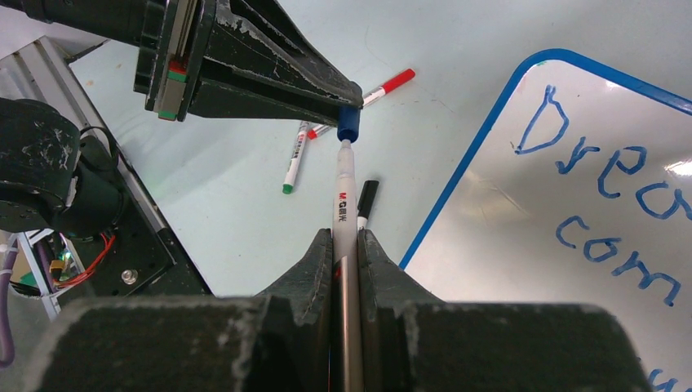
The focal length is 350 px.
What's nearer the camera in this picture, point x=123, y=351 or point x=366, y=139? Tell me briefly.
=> Closer: point x=123, y=351
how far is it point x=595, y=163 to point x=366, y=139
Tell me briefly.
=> The distance is about 22.6 cm.
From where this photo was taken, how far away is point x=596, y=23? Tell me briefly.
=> That's 42.0 cm.
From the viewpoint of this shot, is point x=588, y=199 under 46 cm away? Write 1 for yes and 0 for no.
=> 1
